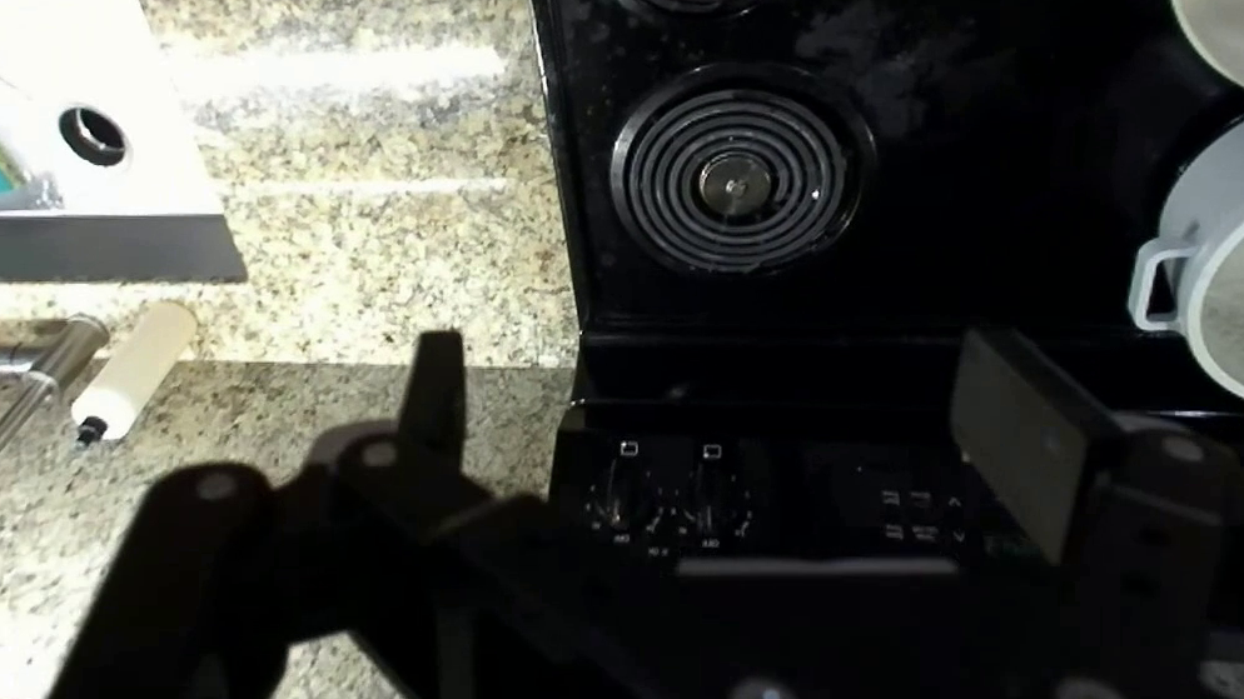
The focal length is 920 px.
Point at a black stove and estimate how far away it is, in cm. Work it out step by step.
Pixel: (886, 103)
Edge pixels: (558, 175), (1228, 126)
Size in the image = sqrt((1228 - 558)^2 + (175 - 126)^2) = 672 px
Real size ≈ 54.6 cm
Depth = focal length * real size / size in the image = 920 * 54.6 / 672 = 74.8 cm
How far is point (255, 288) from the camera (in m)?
1.080
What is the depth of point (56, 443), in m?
1.061
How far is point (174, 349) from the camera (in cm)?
109.1
